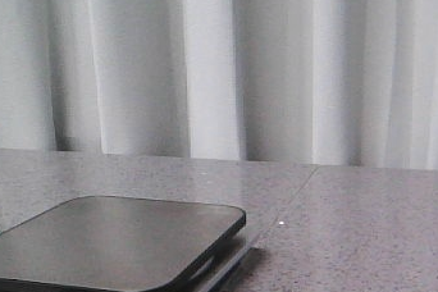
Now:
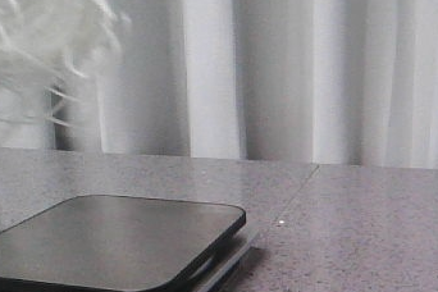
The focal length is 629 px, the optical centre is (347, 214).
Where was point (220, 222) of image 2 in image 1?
[221, 223]
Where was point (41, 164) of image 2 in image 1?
[42, 165]
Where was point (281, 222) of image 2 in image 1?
[280, 223]
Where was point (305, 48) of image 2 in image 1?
[305, 49]
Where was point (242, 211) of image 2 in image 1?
[242, 212]
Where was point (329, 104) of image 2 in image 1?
[329, 105]
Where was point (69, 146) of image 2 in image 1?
[70, 147]
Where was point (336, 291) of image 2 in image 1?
[335, 291]
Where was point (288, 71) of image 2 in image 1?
[288, 72]
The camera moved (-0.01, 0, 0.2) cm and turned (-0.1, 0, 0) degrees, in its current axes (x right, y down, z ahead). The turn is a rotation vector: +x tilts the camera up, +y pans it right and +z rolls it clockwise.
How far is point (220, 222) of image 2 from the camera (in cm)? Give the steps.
Same point in image 1: (221, 223)
Lens distortion: small
With the camera's turn undone = (221, 223) rotated by (0.1, 0, 0) degrees = (221, 222)
Shift in x = 221 - 220 = 1 px, too small to triangulate
Depth ≈ 42.4 cm
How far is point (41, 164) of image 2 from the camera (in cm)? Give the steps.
Same point in image 1: (42, 165)
Lens distortion: small
With the camera's turn undone = (42, 165) rotated by (0.1, 0, 0) degrees = (42, 164)
Shift in x = 42 - 41 = 1 px, too small to triangulate
Depth ≈ 69.9 cm
